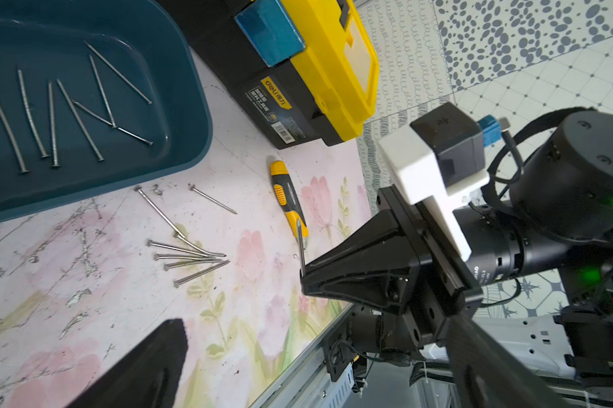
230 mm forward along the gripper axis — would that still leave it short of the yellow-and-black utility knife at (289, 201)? yes
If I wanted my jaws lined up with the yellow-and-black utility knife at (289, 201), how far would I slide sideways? left: 43 mm
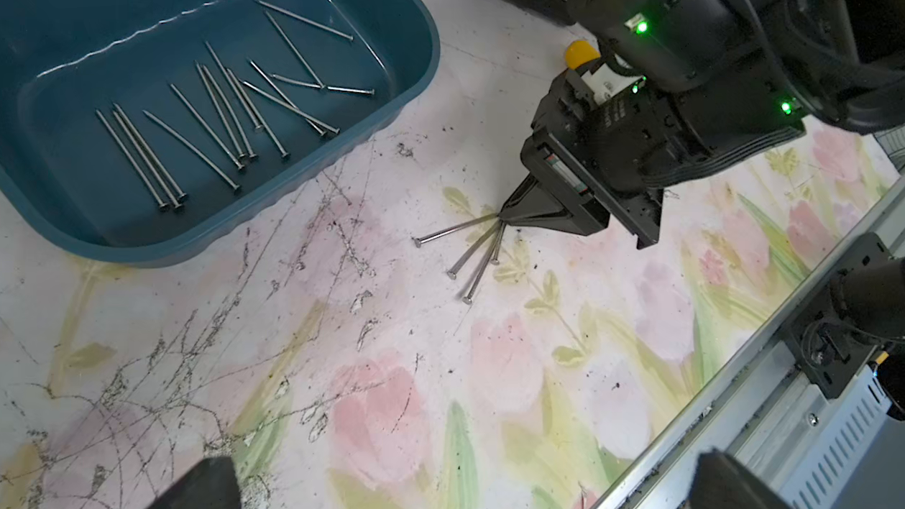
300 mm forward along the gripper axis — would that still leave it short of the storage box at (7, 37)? no
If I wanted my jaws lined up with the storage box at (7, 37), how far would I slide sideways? left: 244 mm
